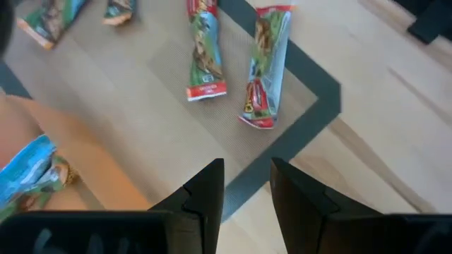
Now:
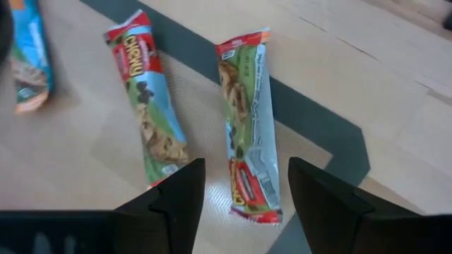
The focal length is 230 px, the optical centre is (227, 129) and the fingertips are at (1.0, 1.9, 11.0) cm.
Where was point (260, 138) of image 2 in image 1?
[273, 70]
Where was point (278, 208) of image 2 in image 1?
[275, 115]
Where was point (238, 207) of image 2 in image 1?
[247, 114]
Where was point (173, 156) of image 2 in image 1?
[213, 68]
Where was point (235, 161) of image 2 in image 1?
[253, 80]
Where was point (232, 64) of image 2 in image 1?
[267, 20]
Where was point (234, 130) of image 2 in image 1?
[257, 62]
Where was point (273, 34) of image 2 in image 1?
[299, 11]
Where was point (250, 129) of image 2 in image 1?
[269, 61]
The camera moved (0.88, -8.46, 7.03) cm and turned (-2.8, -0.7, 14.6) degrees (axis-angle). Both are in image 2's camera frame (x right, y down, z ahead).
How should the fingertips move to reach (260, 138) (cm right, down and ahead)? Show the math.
Match in image 1: (273, 70)
Lens distortion: small
Corrected for the turn = (273, 70) rotated by (2.8, 0.7, -14.6) degrees = (259, 48)
Disparity in y = 48 - 138 = -90 px
Pixels from centre = 48 - 129 = -81 px
Depth = (focal length * move down - pixels from centre * move ahead) / disparity = (230 * (-8.46) - (-81) * 7.03) / (-90) = (-1945.8 - (-569.43)) / (-90) = -1376.37 / (-90) = 15.3 cm
Right of the camera = (x - centre x) * depth / focal length = (260 - 227) * 15.3 / 230 = 2.2 cm
Down from the camera = (y - centre y) * depth / focal length = (138 - 129) * 15.3 / 230 = 0.6 cm
From the fingertips = (right, down, depth) - fingertips = (2.2, 0.6, 15.3) - (1.0, 1.9, 11.0) = (1.2, -1.3, 4.3) cm
Would closing now pinch that exact spot? no
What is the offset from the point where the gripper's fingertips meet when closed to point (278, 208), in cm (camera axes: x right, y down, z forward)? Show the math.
Match in image 1: (275, 115)
Lens distortion: small
Corrected for the turn = (275, 115) rotated by (2.8, 0.7, -14.6) degrees = (272, 92)
Disparity in y = 92 - 208 = -116 px
Pixels from centre = 92 - 129 = -37 px
Depth = (focal length * move down - pixels from centre * move ahead) / disparity = (230 * (-8.46) - (-37) * 7.03) / (-116) = (-1945.8 - (-260.11)) / (-116) = -1685.69 / (-116) = 14.5 cm
Right of the camera = (x - centre x) * depth / focal length = (278 - 227) * 14.5 / 230 = 3.2 cm
Down from the camera = (y - centre y) * depth / focal length = (208 - 129) * 14.5 / 230 = 5.0 cm
From the fingertips = (right, down, depth) - fingertips = (3.2, 5.0, 14.5) - (1.0, 1.9, 11.0) = (2.2, 3.1, 3.5) cm
Would closing now pinch that exact spot? no
